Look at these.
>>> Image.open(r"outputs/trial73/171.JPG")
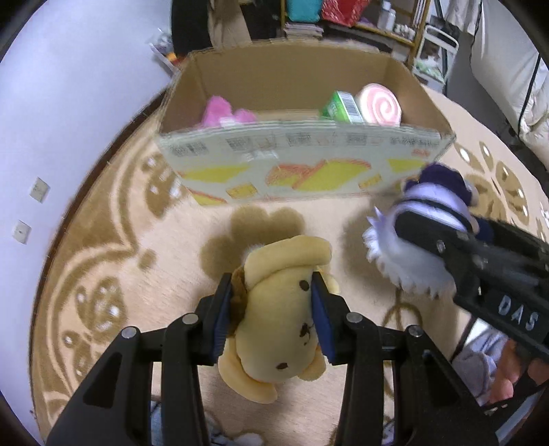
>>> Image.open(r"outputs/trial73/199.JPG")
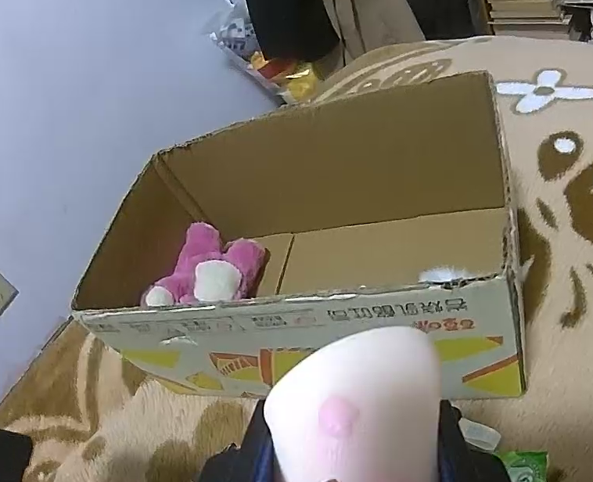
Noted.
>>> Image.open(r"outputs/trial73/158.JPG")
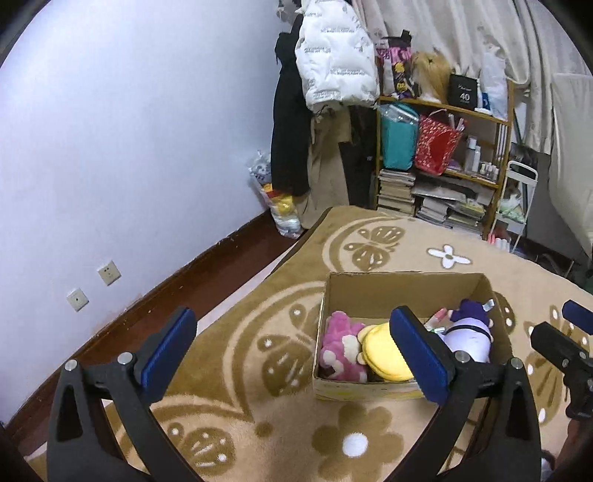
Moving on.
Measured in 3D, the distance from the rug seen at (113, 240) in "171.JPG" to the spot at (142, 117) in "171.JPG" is 1.04 m.
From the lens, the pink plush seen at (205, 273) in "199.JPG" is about 0.33 m away.
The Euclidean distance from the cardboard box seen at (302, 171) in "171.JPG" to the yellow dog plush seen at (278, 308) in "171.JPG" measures 0.11 m.
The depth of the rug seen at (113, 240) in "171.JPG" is 0.22 m.
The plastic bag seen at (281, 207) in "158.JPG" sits 1.23 m from the camera.
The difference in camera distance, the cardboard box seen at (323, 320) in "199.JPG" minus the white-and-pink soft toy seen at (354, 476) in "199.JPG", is 0.11 m.
